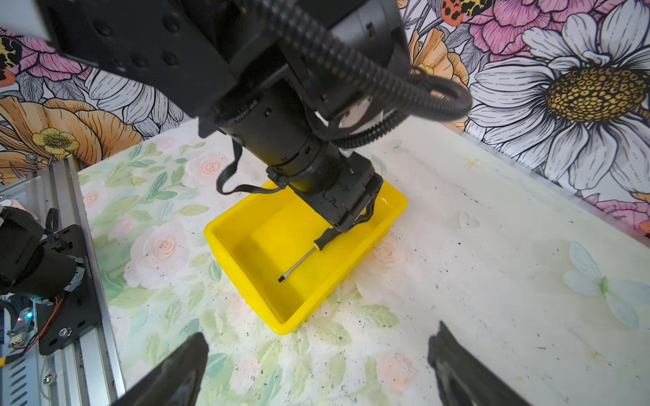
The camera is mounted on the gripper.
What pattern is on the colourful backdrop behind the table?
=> large flowers
How far off is point 117,330 from whoever took this picture? A rough figure will do.
=> 32cm.
camera to the screwdriver located at 326,239 distance pls
A rough figure will do.
=> 36cm.
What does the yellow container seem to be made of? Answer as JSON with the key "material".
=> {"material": "plastic"}
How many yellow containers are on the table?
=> just one
If I drew a straight line from point 55,135 to point 415,356, how long would it be? A rough figure will do.
=> 78cm.
Check: the bin located at 246,280 nearer than 50cm to camera? True or false?
=> True.
